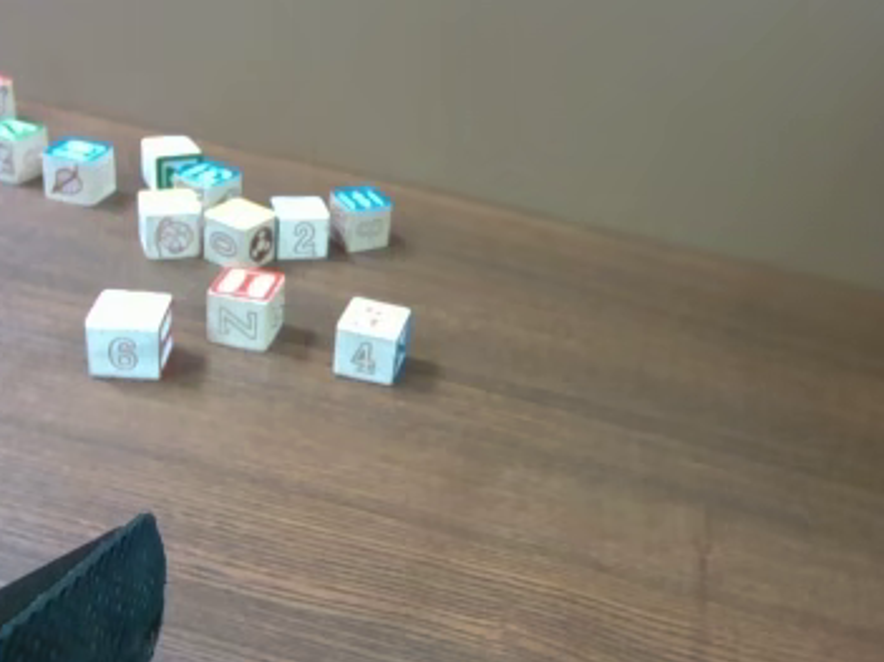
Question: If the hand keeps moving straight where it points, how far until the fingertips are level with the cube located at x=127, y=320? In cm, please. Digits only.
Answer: 24.8

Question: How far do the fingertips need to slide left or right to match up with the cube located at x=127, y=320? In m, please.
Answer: 0.195 left

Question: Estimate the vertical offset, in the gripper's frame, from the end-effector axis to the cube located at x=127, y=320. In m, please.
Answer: 0.101 down

